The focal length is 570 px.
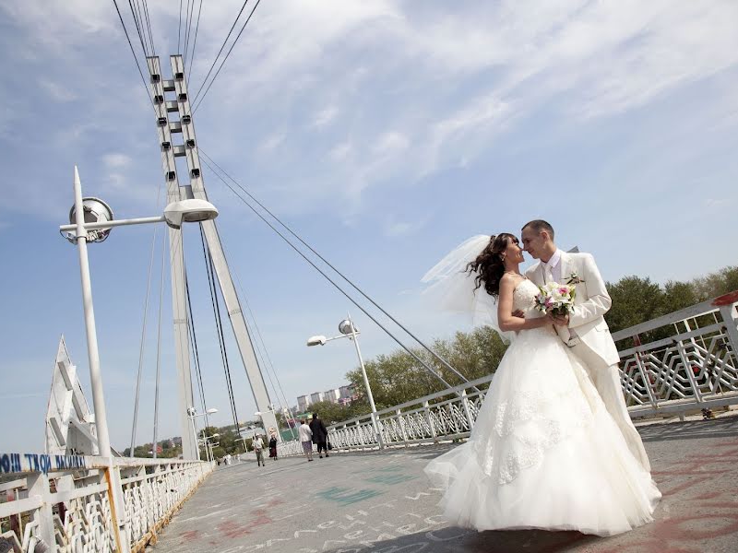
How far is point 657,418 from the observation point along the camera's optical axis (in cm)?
747

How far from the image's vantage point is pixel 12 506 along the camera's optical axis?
2.82 m

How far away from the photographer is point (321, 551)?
4.28 metres

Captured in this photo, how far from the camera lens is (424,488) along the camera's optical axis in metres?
6.11

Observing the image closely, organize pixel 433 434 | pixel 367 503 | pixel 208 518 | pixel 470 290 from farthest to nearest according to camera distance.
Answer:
pixel 433 434, pixel 208 518, pixel 367 503, pixel 470 290

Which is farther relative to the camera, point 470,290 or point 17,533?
point 470,290

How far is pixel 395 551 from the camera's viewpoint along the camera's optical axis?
3.66 meters

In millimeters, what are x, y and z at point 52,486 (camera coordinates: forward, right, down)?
(3913, -2182, 1445)

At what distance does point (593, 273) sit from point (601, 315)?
0.30 meters

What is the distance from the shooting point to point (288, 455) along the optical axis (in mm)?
36567

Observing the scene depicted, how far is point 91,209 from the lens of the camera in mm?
9106

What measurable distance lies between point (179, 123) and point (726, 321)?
21.7 metres

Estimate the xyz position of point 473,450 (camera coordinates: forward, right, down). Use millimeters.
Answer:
(3572, 652, 1084)

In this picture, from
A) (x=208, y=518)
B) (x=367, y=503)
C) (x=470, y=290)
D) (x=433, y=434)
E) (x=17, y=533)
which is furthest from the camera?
(x=433, y=434)

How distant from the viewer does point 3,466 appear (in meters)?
2.65

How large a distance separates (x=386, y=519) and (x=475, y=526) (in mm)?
1839

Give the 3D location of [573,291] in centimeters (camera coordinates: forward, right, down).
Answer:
(369, 131, 10)

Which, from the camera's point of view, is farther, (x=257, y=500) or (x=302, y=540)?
(x=257, y=500)

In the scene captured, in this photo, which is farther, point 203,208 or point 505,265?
point 203,208

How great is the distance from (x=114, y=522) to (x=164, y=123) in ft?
66.4

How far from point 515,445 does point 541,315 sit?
904 mm

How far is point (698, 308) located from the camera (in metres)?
5.87

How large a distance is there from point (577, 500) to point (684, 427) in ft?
13.2
